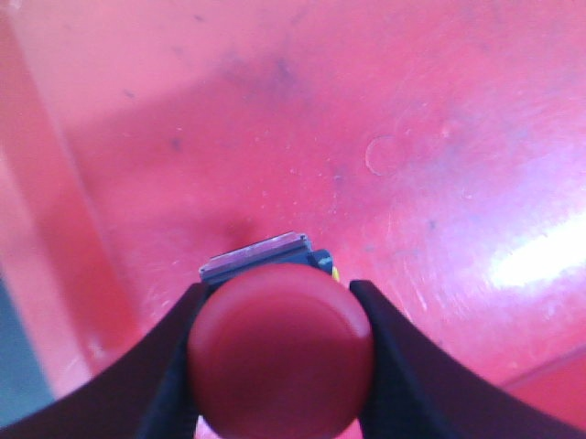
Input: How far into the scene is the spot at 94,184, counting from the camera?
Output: I'd estimate 181 mm.
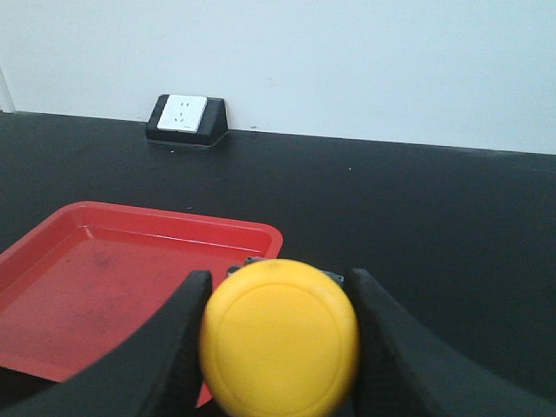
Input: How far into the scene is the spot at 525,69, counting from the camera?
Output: I'd estimate 720 mm.
